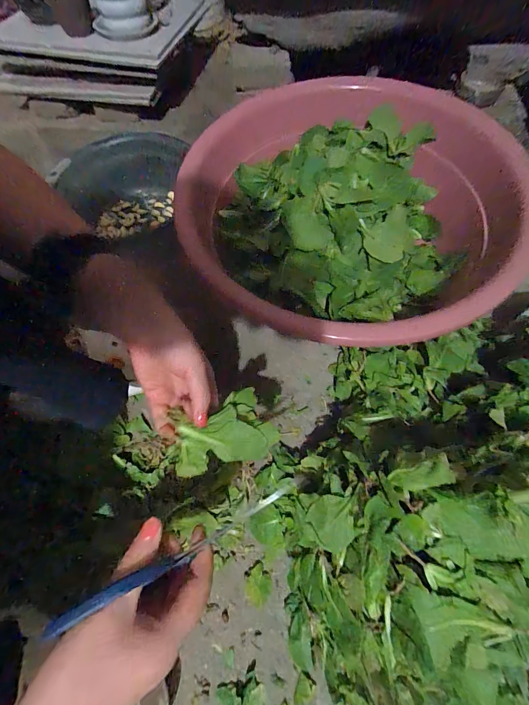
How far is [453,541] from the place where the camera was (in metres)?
0.25

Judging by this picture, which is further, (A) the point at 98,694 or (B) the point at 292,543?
(B) the point at 292,543

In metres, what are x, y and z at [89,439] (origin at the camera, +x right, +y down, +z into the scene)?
(-0.241, 0.119, 0.444)

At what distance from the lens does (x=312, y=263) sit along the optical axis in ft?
1.26

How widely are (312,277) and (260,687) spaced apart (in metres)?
0.46

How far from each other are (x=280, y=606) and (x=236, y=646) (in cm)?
6.2

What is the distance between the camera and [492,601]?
252mm

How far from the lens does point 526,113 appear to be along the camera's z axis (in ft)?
1.88

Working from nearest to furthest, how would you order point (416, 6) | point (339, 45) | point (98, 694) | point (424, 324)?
point (98, 694)
point (424, 324)
point (416, 6)
point (339, 45)

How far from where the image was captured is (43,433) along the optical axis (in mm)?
424

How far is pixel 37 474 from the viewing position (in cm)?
40.8

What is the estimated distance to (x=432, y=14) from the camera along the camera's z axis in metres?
0.51

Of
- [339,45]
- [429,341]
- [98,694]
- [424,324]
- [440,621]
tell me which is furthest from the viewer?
[339,45]

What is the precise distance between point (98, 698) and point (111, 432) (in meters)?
0.30

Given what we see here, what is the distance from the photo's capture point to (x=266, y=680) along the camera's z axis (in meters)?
0.35

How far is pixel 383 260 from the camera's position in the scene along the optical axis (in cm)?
37.4

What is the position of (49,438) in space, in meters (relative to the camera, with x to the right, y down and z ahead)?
(-0.284, 0.112, 0.426)

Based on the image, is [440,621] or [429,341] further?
[429,341]

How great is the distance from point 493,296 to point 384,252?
123 millimetres

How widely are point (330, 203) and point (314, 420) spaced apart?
0.29 metres

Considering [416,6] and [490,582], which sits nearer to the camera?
[490,582]

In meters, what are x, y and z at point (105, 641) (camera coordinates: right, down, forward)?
(-0.094, 0.170, 0.197)

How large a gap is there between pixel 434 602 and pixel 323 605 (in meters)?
0.11
